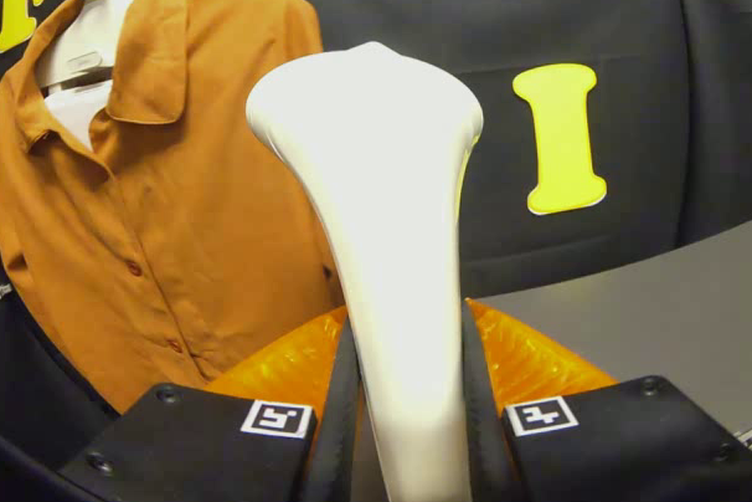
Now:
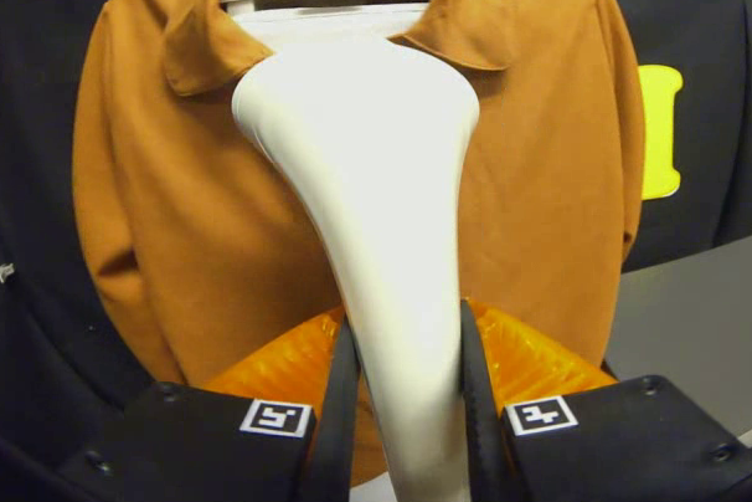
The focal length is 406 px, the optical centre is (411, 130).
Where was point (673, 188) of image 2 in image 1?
[598, 195]
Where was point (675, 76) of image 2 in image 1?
[587, 73]
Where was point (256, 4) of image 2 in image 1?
[61, 86]
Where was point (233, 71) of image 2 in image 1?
[32, 139]
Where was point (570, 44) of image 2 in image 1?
[237, 86]
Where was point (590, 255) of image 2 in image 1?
[279, 279]
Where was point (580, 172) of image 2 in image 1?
[251, 202]
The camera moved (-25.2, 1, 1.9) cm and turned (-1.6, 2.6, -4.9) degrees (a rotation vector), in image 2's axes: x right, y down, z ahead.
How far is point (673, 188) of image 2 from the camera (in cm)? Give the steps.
Same point in image 1: (598, 195)
Lens distortion: too large to triangulate
Depth by eye ~ 79.6 cm
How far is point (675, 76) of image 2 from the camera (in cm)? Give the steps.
Same point in image 1: (587, 73)
Lens distortion: too large to triangulate
Depth by eye ~ 75.6 cm
